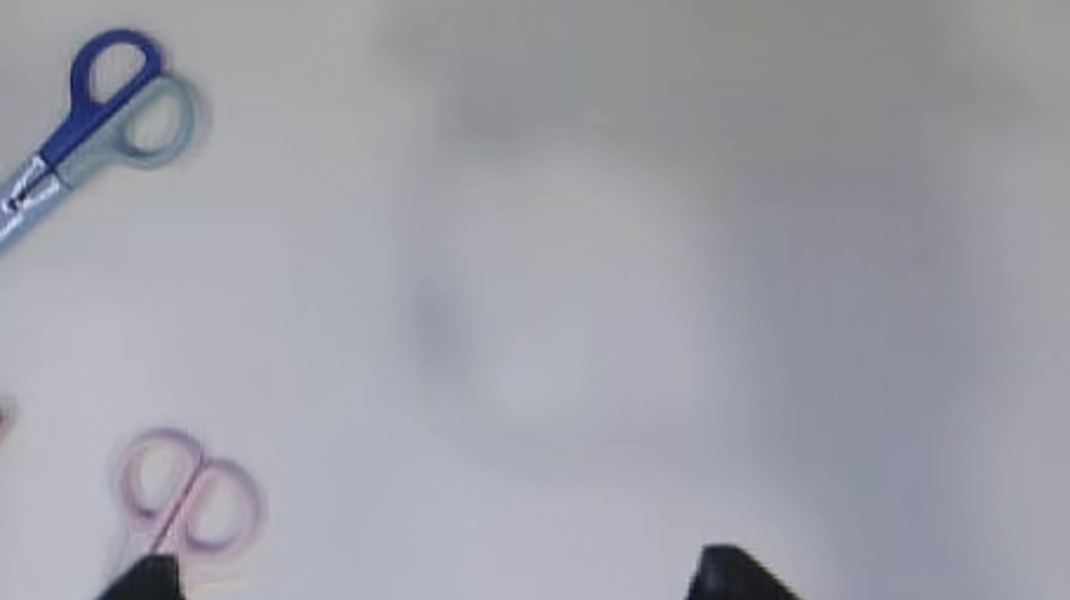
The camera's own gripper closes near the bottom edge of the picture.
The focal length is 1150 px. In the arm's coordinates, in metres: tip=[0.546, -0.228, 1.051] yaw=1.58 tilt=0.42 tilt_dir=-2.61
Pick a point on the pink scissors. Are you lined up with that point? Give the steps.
Pink scissors: pixel (165, 525)
Going straight down, the gripper lands at: (586, 370)
Gap right in the picture ~ -0.143 m
Gap up in the picture ~ -0.056 m
Picture right, in the arm's axes = (cos(yaw), sin(yaw)) = (cos(1.58), sin(1.58)) = (-0.009, 1.000)
Picture up, in the arm's axes = (-sin(yaw), cos(yaw)) = (-1.000, -0.009)
Move = gap right * picture right + gap up * picture up = -0.143 * (-0.009, 1.000) + (-0.056) * (-1.000, -0.009) = (0.057, -0.142) m
Goal = tip + move = (0.546, -0.228) + (0.057, -0.142) = (0.603, -0.370) m
Distance to move = sqrt(0.057**2 + (-0.142)**2) = 0.153 m
Lined up (within 0.02 m)? 0.153 >= 0.02, so no
